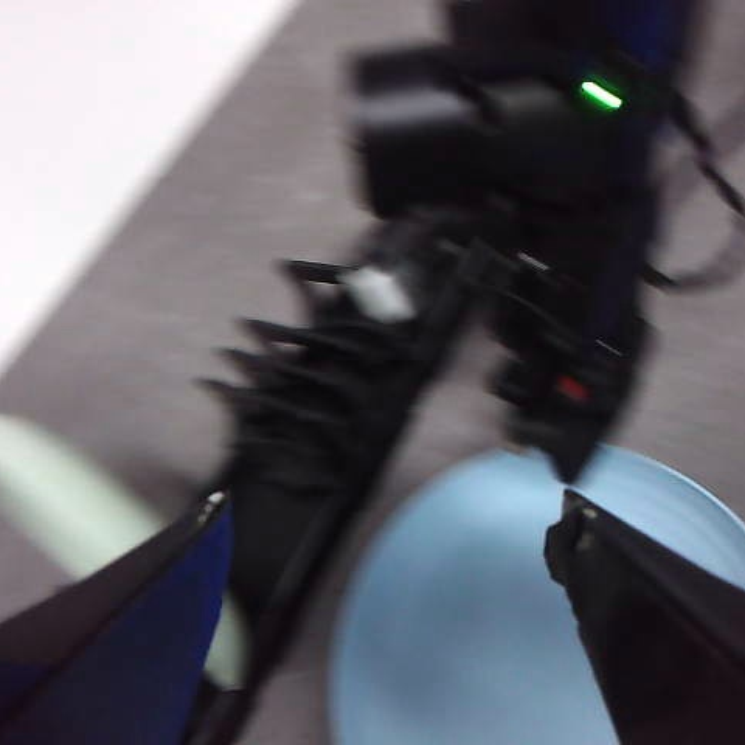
To point right at the light blue plate seen at (x=457, y=644), I need to shift 0.032m to the right and 0.190m down.
Measured along the approach axis, the fingertips are short of the light blue plate seen at (x=457, y=644) by 0.181m.
